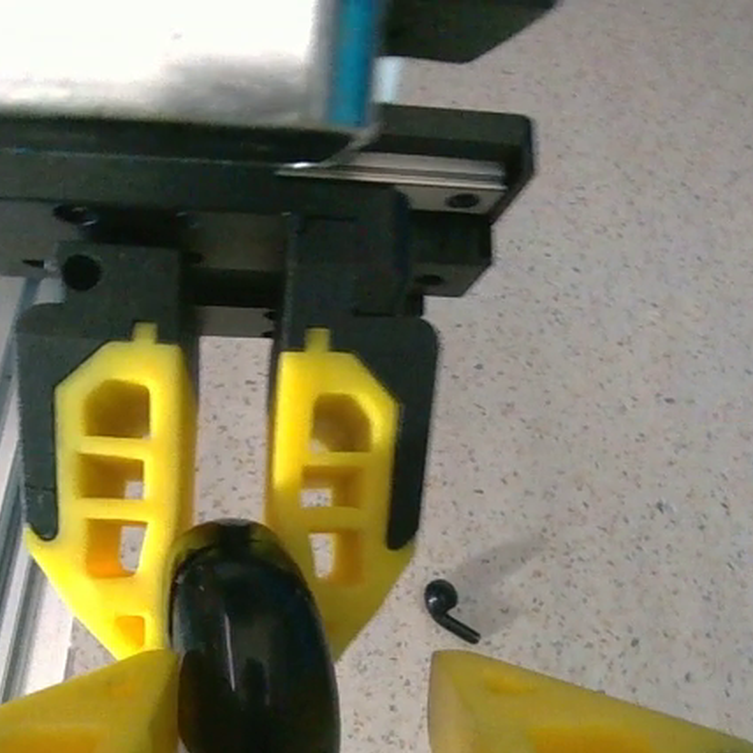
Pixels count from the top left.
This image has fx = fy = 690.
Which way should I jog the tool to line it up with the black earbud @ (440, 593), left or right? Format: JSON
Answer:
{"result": "right"}
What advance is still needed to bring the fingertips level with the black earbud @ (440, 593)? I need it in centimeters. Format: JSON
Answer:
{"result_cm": 17.9}
